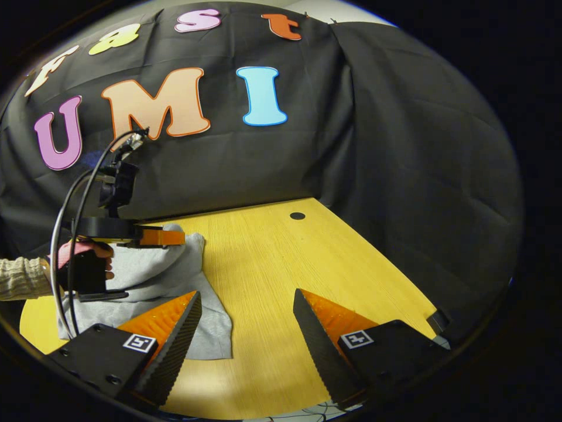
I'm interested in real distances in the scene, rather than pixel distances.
measured distance the point at (x=359, y=206) to the point at (x=161, y=274):
34in.
depth margin the point at (x=112, y=319) over the point at (x=91, y=268):
2in.
camera range to the point at (x=191, y=96):
19in.
camera depth of the point at (x=161, y=274):
13in.
further back: the point at (x=359, y=206) or the point at (x=312, y=105):
The point at (x=359, y=206).
the point at (x=187, y=166) z distance from camera:
23in.
the point at (x=187, y=166) ↔ the point at (x=112, y=319) distance:
23in.
